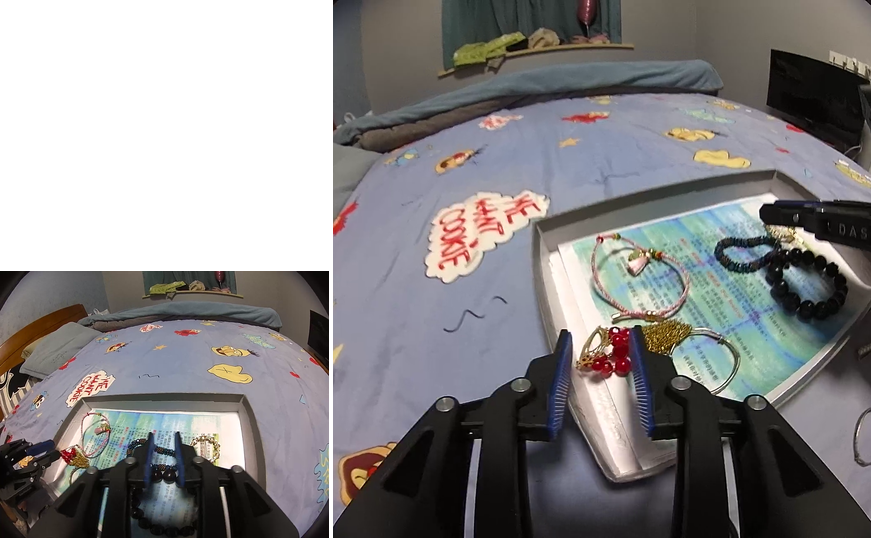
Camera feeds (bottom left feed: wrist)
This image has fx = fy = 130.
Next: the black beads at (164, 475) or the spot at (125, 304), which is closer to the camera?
The black beads at (164, 475).
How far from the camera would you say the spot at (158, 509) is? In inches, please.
4.0 in.
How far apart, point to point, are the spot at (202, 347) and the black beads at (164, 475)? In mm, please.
375 mm.
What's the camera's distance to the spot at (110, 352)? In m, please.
0.484 m.
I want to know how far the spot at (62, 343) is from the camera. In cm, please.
61.5 cm.
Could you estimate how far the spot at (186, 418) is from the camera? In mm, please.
176 mm.
